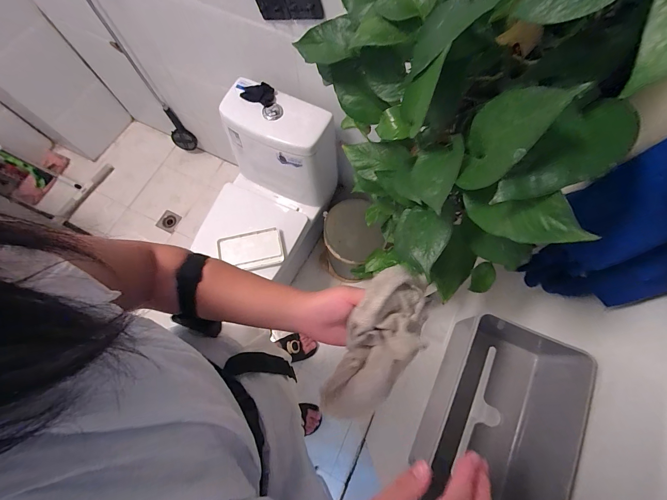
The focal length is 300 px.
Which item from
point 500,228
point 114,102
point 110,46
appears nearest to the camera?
point 500,228

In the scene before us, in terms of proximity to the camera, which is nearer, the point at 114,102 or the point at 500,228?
the point at 500,228

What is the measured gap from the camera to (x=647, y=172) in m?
0.233

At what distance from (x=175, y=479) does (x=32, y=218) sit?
188.7 cm

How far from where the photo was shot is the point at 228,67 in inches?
43.07

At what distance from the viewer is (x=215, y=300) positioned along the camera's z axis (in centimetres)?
38.8

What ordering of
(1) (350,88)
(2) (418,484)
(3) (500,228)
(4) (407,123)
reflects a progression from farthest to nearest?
1. (1) (350,88)
2. (4) (407,123)
3. (2) (418,484)
4. (3) (500,228)

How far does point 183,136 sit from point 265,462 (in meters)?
1.746

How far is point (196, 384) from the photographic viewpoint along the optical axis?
24.7 cm

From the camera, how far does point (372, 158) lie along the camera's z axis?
43.1cm

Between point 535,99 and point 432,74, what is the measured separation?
99 millimetres

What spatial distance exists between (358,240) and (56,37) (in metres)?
1.616

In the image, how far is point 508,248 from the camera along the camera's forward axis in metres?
0.326

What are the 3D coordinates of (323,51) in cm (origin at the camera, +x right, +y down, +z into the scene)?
(-1.2, -24.0, 36.3)

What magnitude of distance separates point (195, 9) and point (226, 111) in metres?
0.308

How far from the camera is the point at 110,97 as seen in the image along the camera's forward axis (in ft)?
5.334

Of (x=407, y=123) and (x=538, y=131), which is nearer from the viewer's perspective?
(x=538, y=131)

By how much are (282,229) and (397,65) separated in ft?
2.815

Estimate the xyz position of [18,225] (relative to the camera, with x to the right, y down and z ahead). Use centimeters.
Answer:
(-151.7, -11.8, 144.9)

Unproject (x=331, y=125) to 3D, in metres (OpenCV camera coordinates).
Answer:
(-0.006, -0.419, 1.011)

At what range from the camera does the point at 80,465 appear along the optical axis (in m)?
0.164

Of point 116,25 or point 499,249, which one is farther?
point 116,25

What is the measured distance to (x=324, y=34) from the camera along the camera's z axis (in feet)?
1.172
